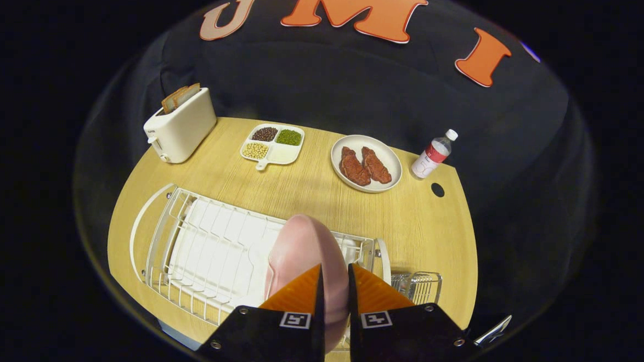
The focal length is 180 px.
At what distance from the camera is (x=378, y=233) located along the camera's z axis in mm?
344

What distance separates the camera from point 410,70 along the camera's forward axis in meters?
0.336

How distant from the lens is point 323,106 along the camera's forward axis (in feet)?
1.633

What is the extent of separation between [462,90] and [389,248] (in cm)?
52.3

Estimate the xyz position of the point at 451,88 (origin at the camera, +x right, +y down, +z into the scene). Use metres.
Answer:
(0.344, -0.304, 0.332)

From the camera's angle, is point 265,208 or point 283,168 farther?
point 283,168

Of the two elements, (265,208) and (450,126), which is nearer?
(265,208)

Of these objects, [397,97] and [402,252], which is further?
[397,97]

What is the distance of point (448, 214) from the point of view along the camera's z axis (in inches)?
15.63

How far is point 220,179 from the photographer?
1.229 feet

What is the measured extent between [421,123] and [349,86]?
24.9cm

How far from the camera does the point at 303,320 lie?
0.058m

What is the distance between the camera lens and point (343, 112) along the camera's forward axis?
50.5 centimetres

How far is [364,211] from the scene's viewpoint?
14.76 inches

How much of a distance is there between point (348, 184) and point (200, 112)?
45.4cm

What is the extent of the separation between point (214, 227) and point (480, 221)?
93.4 centimetres

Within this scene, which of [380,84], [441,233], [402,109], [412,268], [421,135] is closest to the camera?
[412,268]

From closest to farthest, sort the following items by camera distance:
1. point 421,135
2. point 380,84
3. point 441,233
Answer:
point 441,233 → point 380,84 → point 421,135

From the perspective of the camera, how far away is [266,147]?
443mm

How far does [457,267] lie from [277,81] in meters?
0.761

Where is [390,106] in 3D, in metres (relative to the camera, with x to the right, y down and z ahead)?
(0.192, -0.251, 0.448)

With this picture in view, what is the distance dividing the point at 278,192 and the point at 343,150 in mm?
214

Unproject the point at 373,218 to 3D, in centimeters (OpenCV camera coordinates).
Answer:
(10.9, 9.2, 36.6)
